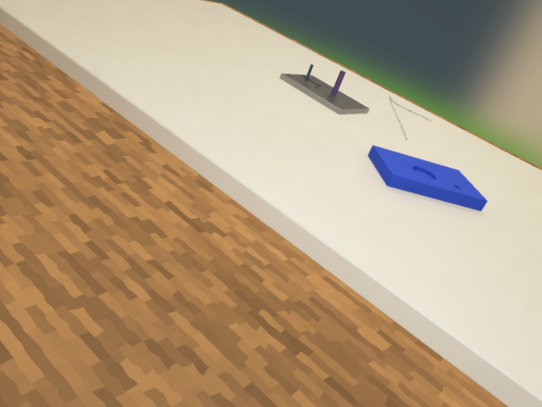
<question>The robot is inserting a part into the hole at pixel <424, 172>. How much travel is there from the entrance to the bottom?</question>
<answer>0.2 inches</answer>
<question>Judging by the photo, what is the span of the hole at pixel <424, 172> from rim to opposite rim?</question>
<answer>1.6 inches</answer>
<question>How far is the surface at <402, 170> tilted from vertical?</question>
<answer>90 deg</answer>
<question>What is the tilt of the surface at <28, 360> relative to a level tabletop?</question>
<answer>0 deg</answer>
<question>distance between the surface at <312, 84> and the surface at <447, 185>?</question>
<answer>16.8 inches</answer>
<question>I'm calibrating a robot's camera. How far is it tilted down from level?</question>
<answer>28 deg</answer>
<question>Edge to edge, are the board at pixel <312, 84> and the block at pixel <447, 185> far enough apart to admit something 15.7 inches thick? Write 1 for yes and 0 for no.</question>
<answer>0</answer>
